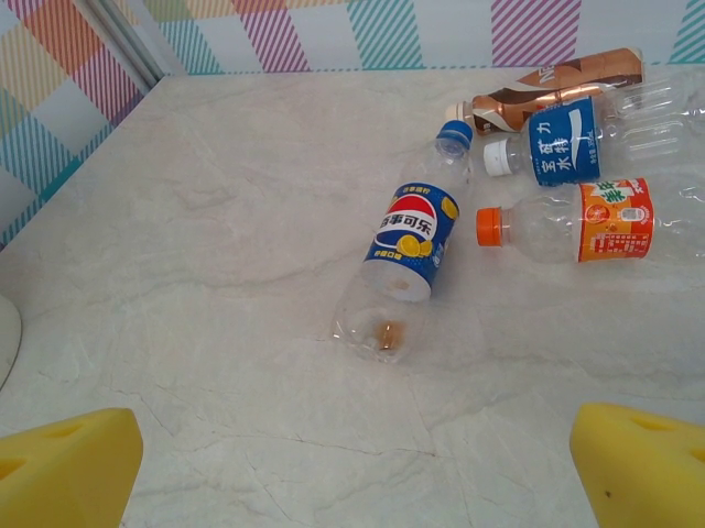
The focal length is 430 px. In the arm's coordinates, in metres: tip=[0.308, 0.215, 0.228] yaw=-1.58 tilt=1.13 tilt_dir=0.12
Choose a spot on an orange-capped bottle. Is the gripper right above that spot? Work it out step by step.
Orange-capped bottle: pixel (568, 226)
Going straight down, the gripper lands: below the picture
Offset right in the picture ≈ 0.110 m
Offset up in the picture ≈ 0.175 m
Picture right, in the arm's axes = (cos(yaw), sin(yaw)) = (cos(-1.58), sin(-1.58)) = (-0.009, -1.000)
Picture up, in the arm's axes = (-sin(yaw), cos(yaw)) = (1.000, -0.009)
Move = offset right · picture right + offset up · picture up = 0.110 · (-0.009, -1.000) + 0.175 · (1.000, -0.009) = (0.174, -0.112) m
New position = tip + move = (0.308, 0.215) + (0.174, -0.112) = (0.482, 0.103) m
Distance to move = √(0.174² + (-0.112)²) = 0.207 m
Lined up (within 0.02 m)? 0.207 ≥ 0.02, so no
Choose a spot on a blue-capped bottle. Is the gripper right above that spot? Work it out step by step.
Blue-capped bottle: pixel (402, 259)
Going straight down, the gripper lands: below the picture
Offset right in the picture ≈ -0.006 m
Offset up in the picture ≈ 0.163 m
Picture right, in the arm's axes = (cos(yaw), sin(yaw)) = (cos(-1.58), sin(-1.58)) = (-0.009, -1.000)
Picture up, in the arm's axes = (-sin(yaw), cos(yaw)) = (1.000, -0.009)
Move = offset right · picture right + offset up · picture up = -0.006 · (-0.009, -1.000) + 0.163 · (1.000, -0.009) = (0.163, 0.005) m
New position = tip + move = (0.308, 0.215) + (0.163, 0.005) = (0.471, 0.220) m
Distance to move = √(0.163² + 0.005²) = 0.163 m
Lined up (within 0.02 m)? 0.163 ≥ 0.02, so no
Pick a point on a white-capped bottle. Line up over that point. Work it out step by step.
White-capped bottle: pixel (572, 142)
Going straight down, the gripper lands: below the picture
Offset right in the picture ≈ 0.135 m
Offset up in the picture ≈ 0.250 m
Picture right, in the arm's axes = (cos(yaw), sin(yaw)) = (cos(-1.58), sin(-1.58)) = (-0.009, -1.000)
Picture up, in the arm's axes = (-sin(yaw), cos(yaw)) = (1.000, -0.009)
Move = offset right · picture right + offset up · picture up = 0.135 · (-0.009, -1.000) + 0.250 · (1.000, -0.009) = (0.249, -0.137) m
New position = tip + move = (0.308, 0.215) + (0.249, -0.137) = (0.557, 0.078) m
Distance to move = √(0.249² + (-0.137)²) = 0.284 m
Lined up before the move (within 0.02 m)? 0.284 ≥ 0.02, so no
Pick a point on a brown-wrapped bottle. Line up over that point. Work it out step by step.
Brown-wrapped bottle: pixel (551, 86)
Going straight down, the gripper lands: below the picture
Offset right in the picture ≈ 0.138 m
Offset up in the picture ≈ 0.321 m
Picture right, in the arm's axes = (cos(yaw), sin(yaw)) = (cos(-1.58), sin(-1.58)) = (-0.009, -1.000)
Picture up, in the arm's axes = (-sin(yaw), cos(yaw)) = (1.000, -0.009)
Move = offset right · picture right + offset up · picture up = 0.138 · (-0.009, -1.000) + 0.321 · (1.000, -0.009) = (0.320, -0.141) m
New position = tip + move = (0.308, 0.215) + (0.320, -0.141) = (0.628, 0.074) m
Distance to move = √(0.320² + (-0.141)²) = 0.350 m
Lined up before the move (within 0.02 m)? 0.350 ≥ 0.02, so no
